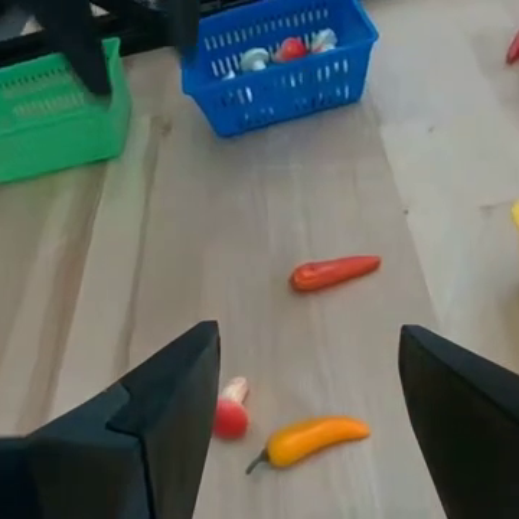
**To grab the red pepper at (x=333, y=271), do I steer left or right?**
Right, as far as I can tell.

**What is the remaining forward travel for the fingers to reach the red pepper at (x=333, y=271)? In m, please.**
0.171 metres forward.

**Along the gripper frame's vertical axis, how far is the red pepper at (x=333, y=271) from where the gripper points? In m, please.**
Move the gripper 0.050 metres down.

